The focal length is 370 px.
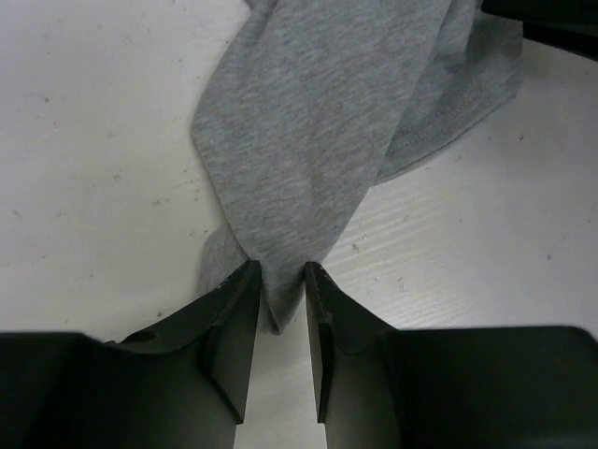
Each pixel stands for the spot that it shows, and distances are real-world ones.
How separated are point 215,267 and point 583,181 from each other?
195 mm

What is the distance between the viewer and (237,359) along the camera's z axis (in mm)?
101

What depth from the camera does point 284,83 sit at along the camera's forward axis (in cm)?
16.1

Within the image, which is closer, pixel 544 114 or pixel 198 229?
pixel 198 229

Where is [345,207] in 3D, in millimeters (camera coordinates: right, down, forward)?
(24, -10, 162)

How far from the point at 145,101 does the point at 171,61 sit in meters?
0.022

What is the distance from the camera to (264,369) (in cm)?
16.7

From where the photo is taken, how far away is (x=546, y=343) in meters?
0.032

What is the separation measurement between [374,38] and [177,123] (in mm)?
96

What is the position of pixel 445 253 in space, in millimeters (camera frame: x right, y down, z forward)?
(76, 11, 179)

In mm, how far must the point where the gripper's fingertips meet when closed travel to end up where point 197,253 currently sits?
40

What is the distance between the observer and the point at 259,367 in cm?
16.7

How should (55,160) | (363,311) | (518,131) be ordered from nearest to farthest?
1. (363,311)
2. (55,160)
3. (518,131)

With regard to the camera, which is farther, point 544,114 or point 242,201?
point 544,114

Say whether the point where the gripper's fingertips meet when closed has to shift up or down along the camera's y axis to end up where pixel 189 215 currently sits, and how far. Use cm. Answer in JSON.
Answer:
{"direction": "up", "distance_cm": 2.3}

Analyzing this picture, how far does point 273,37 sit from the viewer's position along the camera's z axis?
0.160m

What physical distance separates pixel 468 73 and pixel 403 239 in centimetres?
8.4

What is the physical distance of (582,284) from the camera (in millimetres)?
189

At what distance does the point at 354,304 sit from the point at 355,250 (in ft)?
0.259

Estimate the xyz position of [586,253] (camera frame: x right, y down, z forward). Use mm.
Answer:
(155, 12, 190)

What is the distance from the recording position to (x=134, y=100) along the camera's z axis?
16.0 centimetres

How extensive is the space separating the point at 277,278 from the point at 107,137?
97mm

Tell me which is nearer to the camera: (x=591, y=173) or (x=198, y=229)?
(x=198, y=229)

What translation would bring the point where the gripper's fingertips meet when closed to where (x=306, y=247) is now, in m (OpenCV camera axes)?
(0.011, -0.009, 0.011)

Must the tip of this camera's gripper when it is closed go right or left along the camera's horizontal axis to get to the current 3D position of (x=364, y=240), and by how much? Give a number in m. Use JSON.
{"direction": "right", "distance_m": 0.039}

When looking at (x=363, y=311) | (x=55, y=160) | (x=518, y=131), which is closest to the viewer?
(x=363, y=311)

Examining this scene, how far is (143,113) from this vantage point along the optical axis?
161mm
